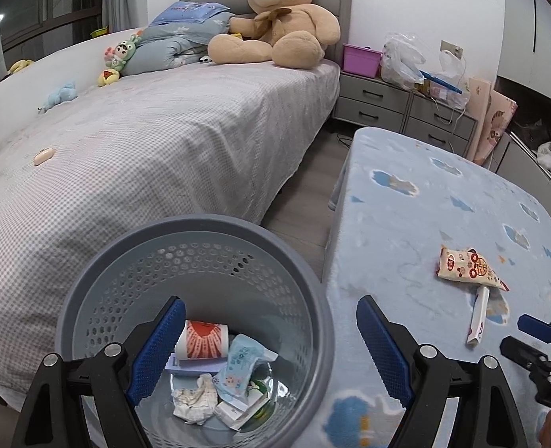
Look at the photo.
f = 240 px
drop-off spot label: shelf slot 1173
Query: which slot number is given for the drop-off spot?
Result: 1173
Query: Distance of the round grey perforated plastic bin seen at 190,228 from the lens in cm? Answer in JSON.
Result: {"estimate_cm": 27.1}
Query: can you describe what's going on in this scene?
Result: it's a bedroom seen from above a gripper, with a bed on the left holding a big stuffed bear and some folded bedding. a round container with a few odds and ends sits in front, next to a table with a blue patterned cloth. there are drawers with bags on and around them at the back.
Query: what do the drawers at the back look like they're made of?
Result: dark wood or wood-look board
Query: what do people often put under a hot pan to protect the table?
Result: a trivet
